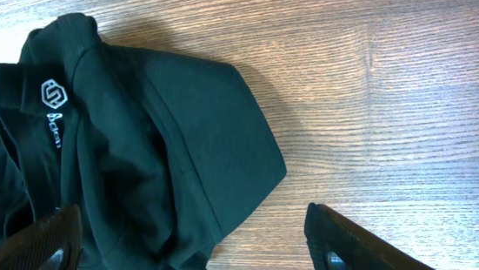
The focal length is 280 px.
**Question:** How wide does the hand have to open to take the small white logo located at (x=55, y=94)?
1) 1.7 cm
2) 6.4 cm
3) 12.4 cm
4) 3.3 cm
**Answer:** 1)

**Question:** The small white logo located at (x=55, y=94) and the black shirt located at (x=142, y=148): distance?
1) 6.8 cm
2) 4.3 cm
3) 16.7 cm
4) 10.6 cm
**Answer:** 1)

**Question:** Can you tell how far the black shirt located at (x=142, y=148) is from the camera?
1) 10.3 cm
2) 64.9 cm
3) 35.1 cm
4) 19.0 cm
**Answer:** 4)

